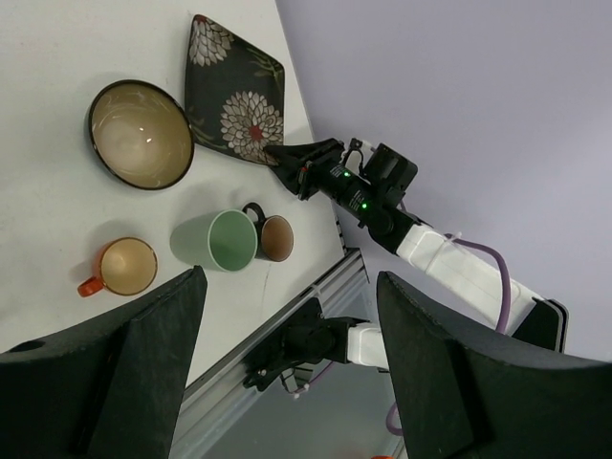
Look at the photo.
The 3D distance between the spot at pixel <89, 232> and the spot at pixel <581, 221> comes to 71.1 cm.
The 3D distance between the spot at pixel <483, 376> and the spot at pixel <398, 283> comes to 6.3 cm.
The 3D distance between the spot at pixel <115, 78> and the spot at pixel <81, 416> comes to 49.2 cm.
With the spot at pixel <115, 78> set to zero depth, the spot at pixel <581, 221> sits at 12.8 cm.
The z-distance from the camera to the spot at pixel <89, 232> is 43.2 cm.
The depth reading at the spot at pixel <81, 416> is 6.9 cm.
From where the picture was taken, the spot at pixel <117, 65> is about 46.4 cm away.
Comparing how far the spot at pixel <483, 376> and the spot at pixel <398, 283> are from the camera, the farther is the spot at pixel <398, 283>.
